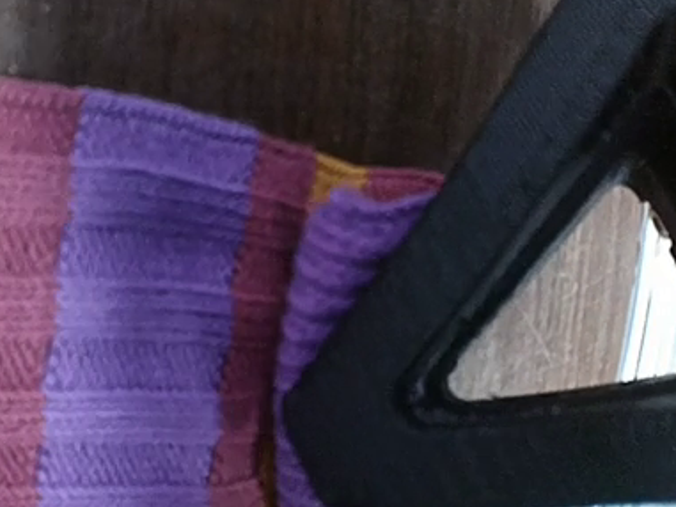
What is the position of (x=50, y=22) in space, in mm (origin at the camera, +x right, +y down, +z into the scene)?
(-30, -24, 54)

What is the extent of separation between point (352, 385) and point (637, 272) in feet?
0.520

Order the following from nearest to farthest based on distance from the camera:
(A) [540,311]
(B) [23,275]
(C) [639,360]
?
(B) [23,275] → (A) [540,311] → (C) [639,360]

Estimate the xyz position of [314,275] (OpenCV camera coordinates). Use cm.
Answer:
(-0.3, 0.3, 6.9)

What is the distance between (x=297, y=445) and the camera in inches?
2.63

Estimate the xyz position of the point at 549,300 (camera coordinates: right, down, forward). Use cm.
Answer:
(5.1, 1.1, 13.9)

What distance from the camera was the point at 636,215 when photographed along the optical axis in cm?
17.6

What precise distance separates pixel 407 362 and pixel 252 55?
4.2 cm

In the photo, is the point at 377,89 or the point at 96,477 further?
the point at 377,89

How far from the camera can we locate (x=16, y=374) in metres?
0.052

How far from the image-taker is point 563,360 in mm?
152

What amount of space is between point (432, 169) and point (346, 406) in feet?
0.163

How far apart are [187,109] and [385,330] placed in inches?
1.34

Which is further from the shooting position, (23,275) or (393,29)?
(393,29)

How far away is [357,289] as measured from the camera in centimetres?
7.0

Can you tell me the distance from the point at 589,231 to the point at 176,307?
122mm

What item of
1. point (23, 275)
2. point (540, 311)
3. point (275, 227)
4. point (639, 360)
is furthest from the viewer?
point (639, 360)

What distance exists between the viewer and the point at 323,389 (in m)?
0.065

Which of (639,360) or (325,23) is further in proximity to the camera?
(639,360)

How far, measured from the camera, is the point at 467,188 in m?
0.057

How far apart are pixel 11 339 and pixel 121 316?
1.2 cm

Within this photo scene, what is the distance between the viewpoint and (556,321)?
14.4 centimetres

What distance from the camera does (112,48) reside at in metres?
0.060
